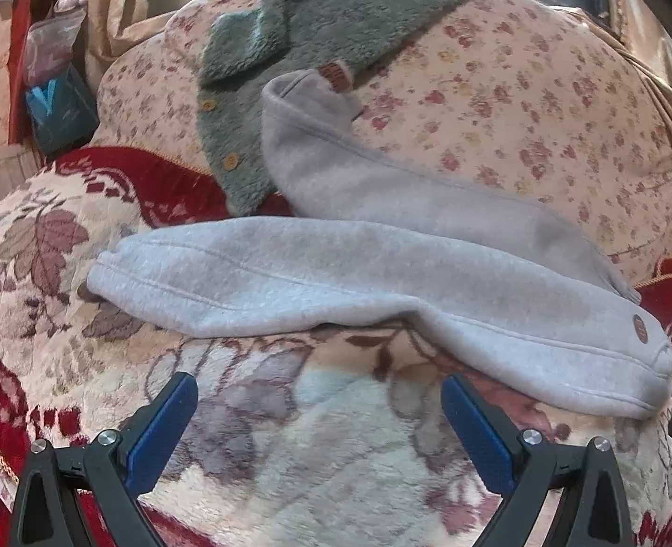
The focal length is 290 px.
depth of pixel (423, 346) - 0.233 meters
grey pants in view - Yes
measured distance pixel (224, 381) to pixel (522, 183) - 0.459 meters
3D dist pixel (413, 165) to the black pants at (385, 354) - Black pants not found
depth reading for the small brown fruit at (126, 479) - Small brown fruit not found
